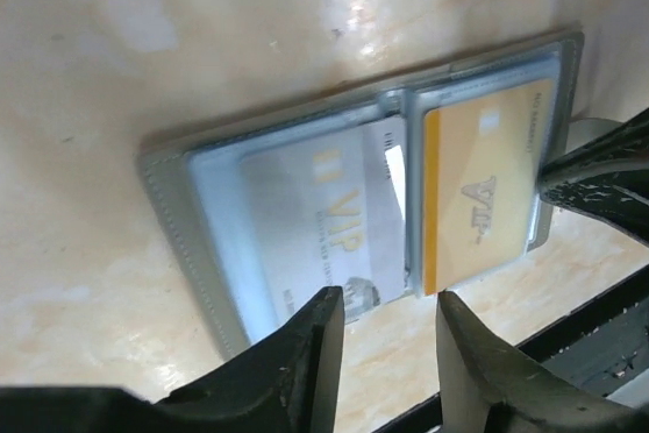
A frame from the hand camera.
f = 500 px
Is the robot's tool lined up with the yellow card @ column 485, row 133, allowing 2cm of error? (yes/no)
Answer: no
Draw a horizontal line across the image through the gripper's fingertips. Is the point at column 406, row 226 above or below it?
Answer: above
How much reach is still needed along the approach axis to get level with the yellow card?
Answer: roughly 6.2cm
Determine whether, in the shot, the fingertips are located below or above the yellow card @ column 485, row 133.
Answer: below
